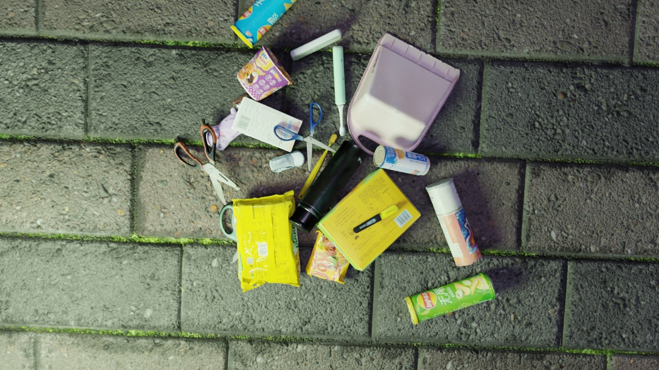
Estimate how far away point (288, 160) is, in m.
1.176
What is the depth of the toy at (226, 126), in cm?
118.4
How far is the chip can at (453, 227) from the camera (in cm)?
118.5
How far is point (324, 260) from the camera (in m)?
1.181
